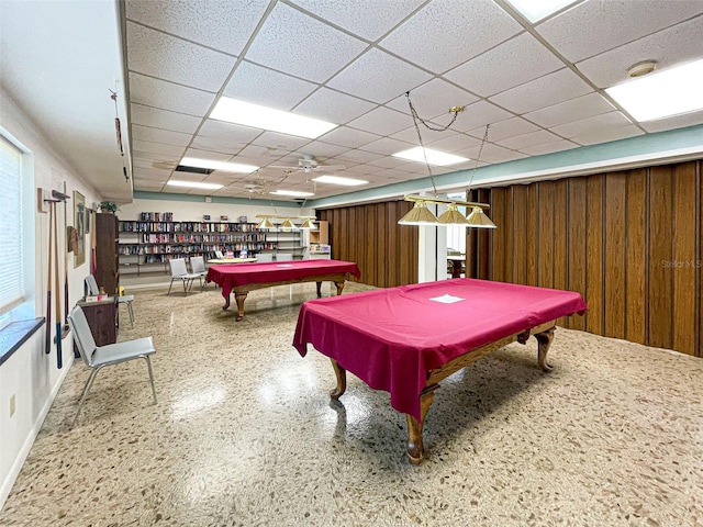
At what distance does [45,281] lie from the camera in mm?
2477

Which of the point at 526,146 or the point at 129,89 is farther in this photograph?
the point at 526,146

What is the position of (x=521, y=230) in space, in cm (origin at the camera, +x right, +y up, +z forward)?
(279, 55, 508)

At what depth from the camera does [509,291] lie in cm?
348

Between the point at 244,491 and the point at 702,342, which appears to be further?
the point at 702,342

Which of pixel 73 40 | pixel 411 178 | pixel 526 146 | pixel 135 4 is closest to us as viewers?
pixel 73 40

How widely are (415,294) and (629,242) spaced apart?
121 inches

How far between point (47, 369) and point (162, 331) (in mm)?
1906

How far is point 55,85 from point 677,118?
4981 millimetres

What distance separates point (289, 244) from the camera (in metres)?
10.4

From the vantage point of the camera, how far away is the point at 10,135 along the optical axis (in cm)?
189

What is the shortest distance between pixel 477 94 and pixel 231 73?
6.45 feet

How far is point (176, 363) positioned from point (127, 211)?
6312mm

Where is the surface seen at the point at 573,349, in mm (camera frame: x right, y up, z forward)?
(2717, -1053, 3771)

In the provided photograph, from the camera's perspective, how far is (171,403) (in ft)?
8.28

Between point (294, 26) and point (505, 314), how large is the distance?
7.91ft

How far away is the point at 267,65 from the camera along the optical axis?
2.16 metres

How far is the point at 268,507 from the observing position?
1571mm

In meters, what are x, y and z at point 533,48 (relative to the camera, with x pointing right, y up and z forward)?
(1.16, 1.37, 1.96)

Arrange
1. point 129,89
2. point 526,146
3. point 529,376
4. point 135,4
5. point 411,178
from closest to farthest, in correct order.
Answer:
point 135,4, point 129,89, point 529,376, point 526,146, point 411,178

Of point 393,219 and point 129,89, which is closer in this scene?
point 129,89

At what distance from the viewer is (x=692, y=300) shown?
3.58 metres

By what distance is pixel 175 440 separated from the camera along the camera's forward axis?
2.08 meters
